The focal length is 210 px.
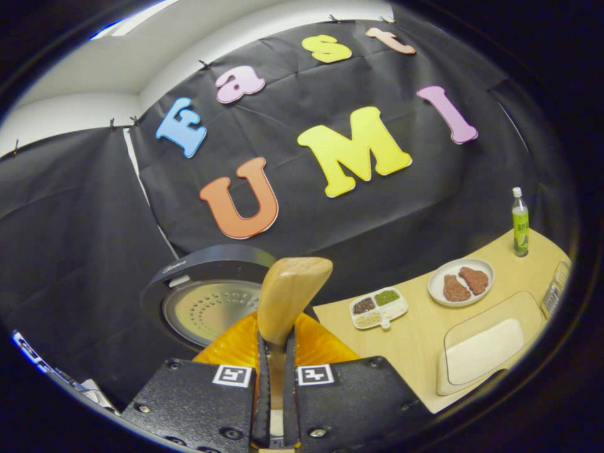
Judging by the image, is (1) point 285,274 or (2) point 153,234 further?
(2) point 153,234

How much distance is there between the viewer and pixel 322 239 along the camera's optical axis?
70.9 cm

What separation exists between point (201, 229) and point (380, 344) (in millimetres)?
770

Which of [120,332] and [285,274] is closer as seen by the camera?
[285,274]

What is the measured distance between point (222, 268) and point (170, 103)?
105.8 cm

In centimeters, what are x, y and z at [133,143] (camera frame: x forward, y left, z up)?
(70.8, 87.7, 53.1)

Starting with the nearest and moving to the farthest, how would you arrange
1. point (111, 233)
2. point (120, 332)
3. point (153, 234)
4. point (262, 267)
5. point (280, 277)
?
point (280, 277) → point (262, 267) → point (120, 332) → point (111, 233) → point (153, 234)

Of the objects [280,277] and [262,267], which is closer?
[280,277]

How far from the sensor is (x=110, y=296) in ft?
1.464

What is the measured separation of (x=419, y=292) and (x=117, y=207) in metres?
1.183

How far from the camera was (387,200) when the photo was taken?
65.3 centimetres

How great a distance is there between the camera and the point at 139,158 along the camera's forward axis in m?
0.717

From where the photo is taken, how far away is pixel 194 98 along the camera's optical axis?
2.145ft

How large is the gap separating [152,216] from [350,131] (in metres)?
0.914

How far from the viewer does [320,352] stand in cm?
8.5

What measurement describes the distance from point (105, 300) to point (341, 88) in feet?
4.198

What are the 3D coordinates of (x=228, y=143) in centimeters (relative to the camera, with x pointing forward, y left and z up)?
(69.8, 27.8, 37.7)

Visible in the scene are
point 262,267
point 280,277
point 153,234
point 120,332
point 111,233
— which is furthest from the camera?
point 153,234

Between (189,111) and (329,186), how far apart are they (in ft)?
2.401

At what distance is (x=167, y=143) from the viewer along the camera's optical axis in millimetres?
711

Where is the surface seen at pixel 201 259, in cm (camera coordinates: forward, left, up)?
(14.8, 8.1, -3.1)

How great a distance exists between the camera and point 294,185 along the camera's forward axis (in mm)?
701

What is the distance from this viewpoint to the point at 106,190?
1.794 feet
